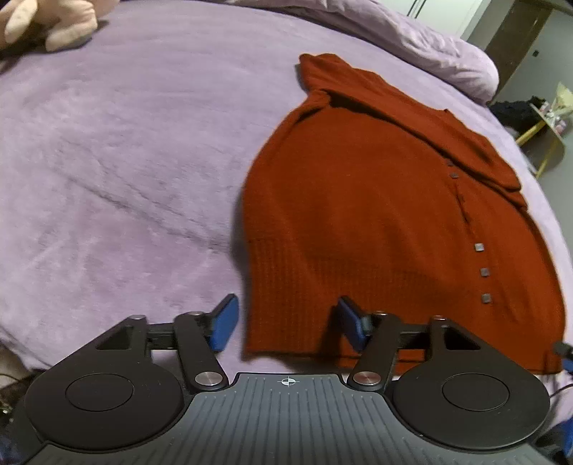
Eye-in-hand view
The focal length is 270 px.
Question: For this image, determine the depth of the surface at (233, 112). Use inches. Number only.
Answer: 10.2

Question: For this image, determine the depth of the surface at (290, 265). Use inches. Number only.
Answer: 6.0

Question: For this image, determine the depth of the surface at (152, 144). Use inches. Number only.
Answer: 8.0

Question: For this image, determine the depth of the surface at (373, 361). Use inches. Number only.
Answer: 2.7

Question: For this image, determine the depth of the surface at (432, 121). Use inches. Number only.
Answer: 15.5

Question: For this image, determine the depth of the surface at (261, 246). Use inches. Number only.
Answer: 6.3

